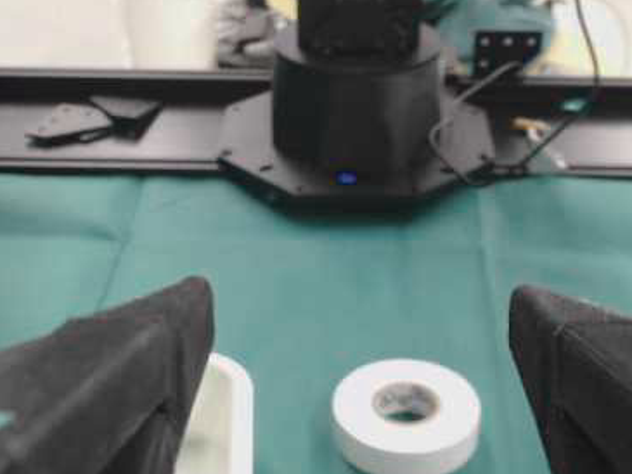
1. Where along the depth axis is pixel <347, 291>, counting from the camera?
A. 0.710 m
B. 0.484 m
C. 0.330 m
A
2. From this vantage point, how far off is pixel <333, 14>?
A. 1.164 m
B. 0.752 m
B
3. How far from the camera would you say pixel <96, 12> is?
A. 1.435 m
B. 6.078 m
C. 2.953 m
C
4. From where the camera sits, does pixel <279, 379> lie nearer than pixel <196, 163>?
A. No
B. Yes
B
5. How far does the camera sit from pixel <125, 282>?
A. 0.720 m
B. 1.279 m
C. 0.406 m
A
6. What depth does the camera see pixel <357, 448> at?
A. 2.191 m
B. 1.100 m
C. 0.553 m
C
